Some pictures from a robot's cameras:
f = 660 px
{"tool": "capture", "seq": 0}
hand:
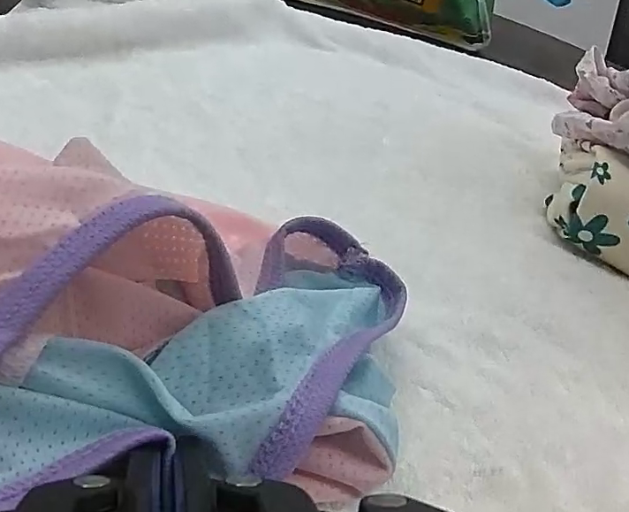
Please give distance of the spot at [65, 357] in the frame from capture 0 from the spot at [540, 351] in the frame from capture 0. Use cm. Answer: 18.6
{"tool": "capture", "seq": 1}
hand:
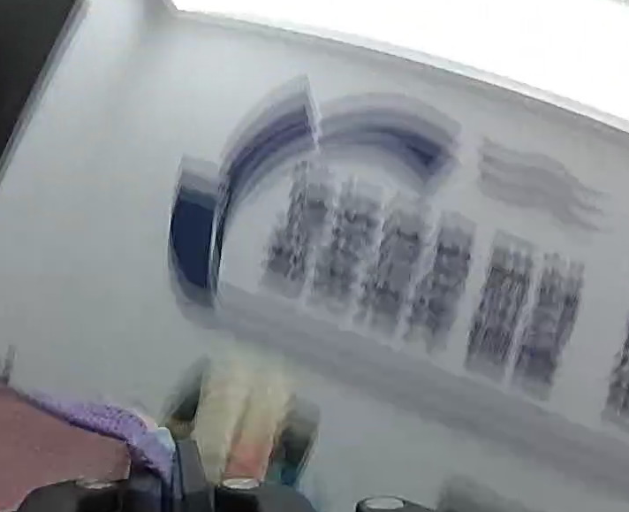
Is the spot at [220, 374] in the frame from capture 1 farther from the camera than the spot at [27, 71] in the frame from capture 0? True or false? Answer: True.
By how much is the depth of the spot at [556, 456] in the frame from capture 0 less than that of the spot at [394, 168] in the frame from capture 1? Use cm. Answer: 280.9
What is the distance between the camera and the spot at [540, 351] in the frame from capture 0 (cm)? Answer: 25.0
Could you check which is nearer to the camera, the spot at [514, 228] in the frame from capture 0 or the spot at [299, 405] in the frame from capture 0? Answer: spot at [299, 405] in the frame from capture 0
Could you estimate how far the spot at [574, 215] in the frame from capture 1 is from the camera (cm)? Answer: 284.3
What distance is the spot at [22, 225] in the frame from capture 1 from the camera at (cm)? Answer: 285.4
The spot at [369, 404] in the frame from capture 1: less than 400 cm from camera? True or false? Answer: True.
